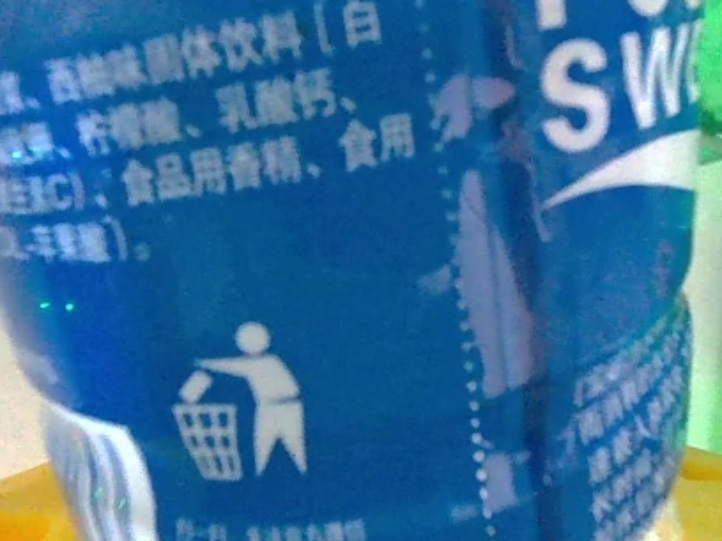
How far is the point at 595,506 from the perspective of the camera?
5.9 cm

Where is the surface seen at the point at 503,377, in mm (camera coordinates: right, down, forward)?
(11, 8, 53)

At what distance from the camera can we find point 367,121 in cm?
4.7

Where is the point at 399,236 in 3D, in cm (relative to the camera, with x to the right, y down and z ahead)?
(0.3, -0.2, 4.9)

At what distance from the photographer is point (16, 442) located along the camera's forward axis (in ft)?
0.327

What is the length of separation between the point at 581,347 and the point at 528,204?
0.013m

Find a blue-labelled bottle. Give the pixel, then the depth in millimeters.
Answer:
(317,250), 49 millimeters

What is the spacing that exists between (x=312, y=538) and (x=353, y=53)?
3.6 cm

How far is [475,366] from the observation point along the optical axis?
0.172 feet

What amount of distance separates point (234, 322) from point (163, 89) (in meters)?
0.017

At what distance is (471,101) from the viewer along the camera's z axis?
4.8 cm

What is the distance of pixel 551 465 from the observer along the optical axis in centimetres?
5.6

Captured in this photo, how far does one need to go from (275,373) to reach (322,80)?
0.84 inches

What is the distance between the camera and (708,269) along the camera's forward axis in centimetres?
12.5

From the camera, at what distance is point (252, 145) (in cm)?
4.8
